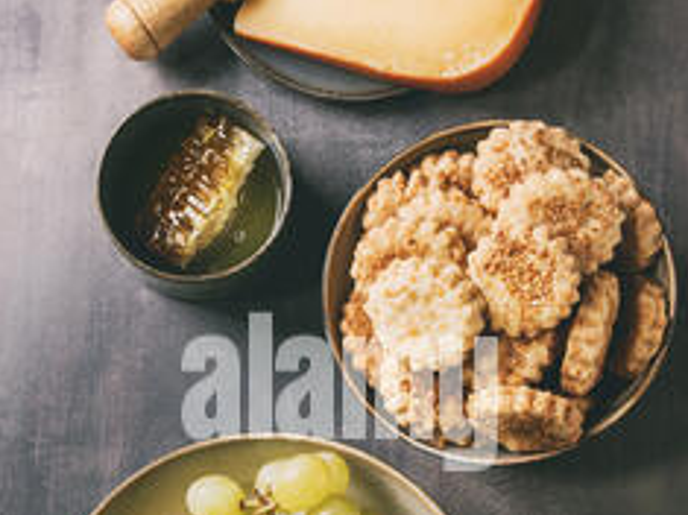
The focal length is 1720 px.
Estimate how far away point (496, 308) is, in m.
0.780
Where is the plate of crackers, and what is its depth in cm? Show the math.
Pixel: (499, 294)
Opposite edges: (329, 329), (671, 258)
Apparent span = sqrt((671 - 329)**2 + (329 - 258)**2) = 349 px
Real span ~ 16.0 cm
Distance from the camera = focal length * real span / apparent span = 1720 * 16.0 / 349 = 78.9 cm
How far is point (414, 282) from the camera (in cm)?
77.3
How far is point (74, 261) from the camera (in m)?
0.888
